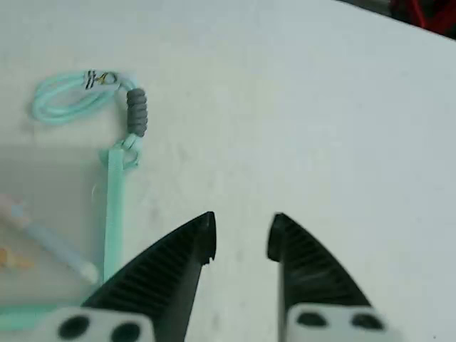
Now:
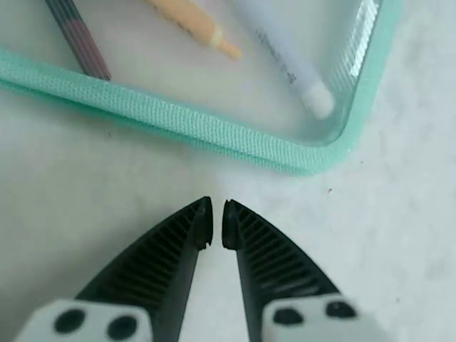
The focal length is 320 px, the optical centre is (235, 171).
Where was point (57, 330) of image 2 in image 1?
on the gripper
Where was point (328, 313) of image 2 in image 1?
on the gripper
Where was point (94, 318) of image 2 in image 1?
on the gripper
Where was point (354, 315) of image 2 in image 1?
on the gripper
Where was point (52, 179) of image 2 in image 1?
out of view
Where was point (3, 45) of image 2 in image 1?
out of view
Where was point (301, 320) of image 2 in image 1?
on the gripper
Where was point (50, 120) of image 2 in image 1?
out of view
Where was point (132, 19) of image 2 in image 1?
out of view
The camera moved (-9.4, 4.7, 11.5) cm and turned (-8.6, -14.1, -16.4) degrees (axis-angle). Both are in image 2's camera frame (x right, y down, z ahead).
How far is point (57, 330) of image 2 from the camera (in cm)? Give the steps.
Same point in image 1: it moves with the camera, so can't triangulate
Depth ≈ 7.4 cm
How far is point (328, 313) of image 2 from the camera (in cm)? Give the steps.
Same point in image 1: it moves with the camera, so can't triangulate
Depth ≈ 8.1 cm
